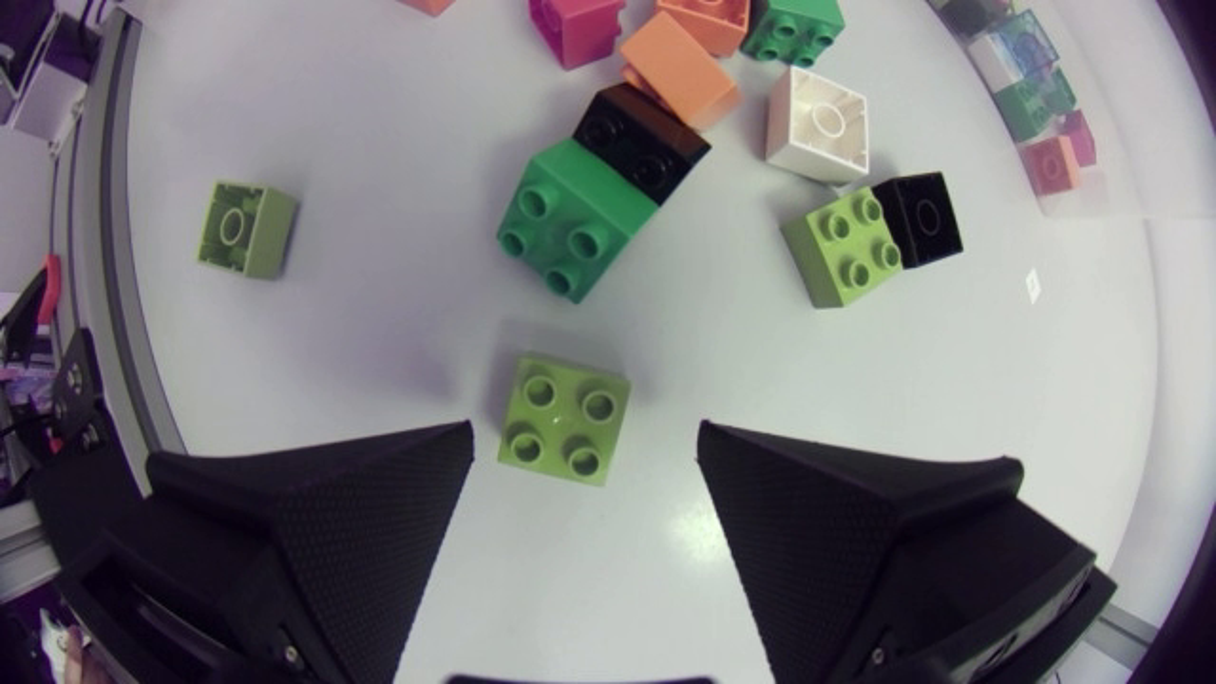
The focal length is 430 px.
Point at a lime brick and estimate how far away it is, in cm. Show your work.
Location: (567, 418)
Edges: (508, 405), (618, 433)
Size in pixels = √((618 - 508)² + (433 - 405)²) = 114 px
Physical size ≈ 3.1 cm
Distance = focal length · physical size / size in pixels = 430 · 3.1 / 114 = 11.7 cm
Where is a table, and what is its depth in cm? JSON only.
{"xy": [344, 361], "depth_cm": 13.2}
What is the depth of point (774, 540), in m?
0.07
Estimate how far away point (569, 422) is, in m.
0.12
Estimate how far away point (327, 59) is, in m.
0.13
